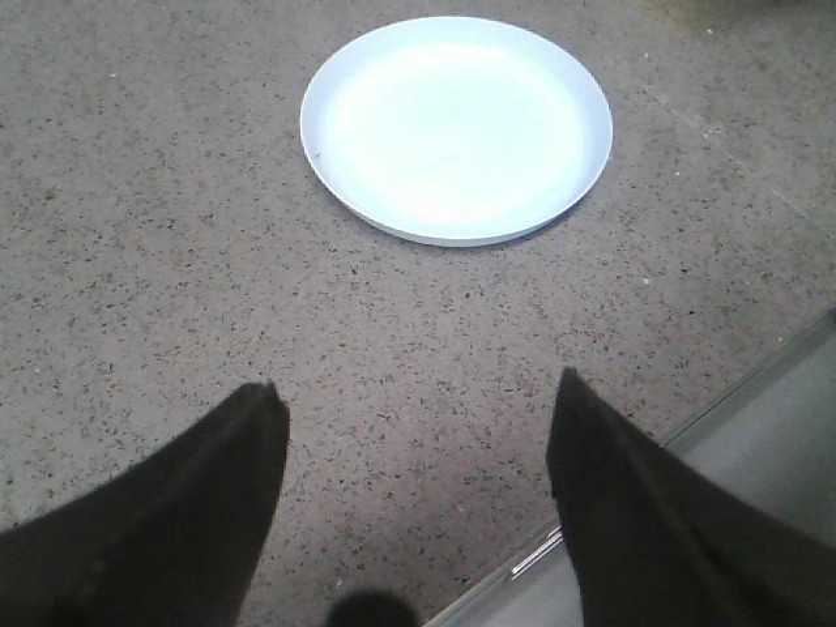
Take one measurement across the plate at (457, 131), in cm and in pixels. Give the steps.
Real span ≈ 18.1 cm
Edge pixels: (301, 131), (611, 131)
Span in pixels = 611 − 301 = 310 px
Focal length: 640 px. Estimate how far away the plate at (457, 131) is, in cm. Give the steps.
Distance from the camera = focal length × real span ÷ span in pixels = 640 × 18.1 ÷ 310 = 37.4 cm
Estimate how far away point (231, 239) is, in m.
0.35
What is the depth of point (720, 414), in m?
0.30
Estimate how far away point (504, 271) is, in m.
0.34
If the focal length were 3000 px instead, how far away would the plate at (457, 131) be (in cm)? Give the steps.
Distance from the camera = focal length × real span ÷ span in pixels = 3000 × 18.1 ÷ 310 = 175.2 cm
